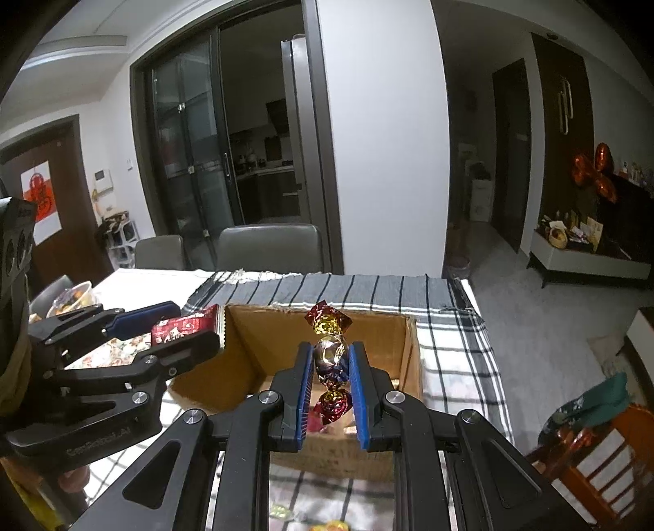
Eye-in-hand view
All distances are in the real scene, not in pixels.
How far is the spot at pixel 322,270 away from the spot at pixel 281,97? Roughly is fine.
Approximately 3.3 m
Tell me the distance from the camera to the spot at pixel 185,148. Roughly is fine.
Approximately 1.4 m
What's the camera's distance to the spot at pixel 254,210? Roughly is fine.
Approximately 3.4 m
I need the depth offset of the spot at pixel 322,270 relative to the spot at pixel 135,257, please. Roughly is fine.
Approximately -0.2 m
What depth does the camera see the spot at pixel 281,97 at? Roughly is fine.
Approximately 2.8 m
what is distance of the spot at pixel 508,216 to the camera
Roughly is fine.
Approximately 2.3 m
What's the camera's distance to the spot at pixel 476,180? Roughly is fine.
Approximately 2.7 m
